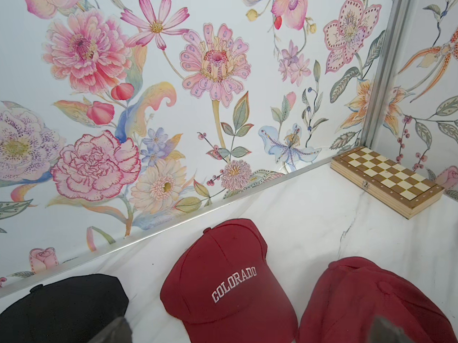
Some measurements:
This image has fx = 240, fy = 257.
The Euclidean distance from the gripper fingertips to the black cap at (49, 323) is 363mm.
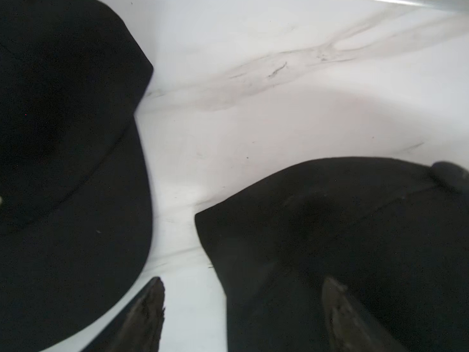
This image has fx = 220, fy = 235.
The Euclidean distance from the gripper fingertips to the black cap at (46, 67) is 155mm.
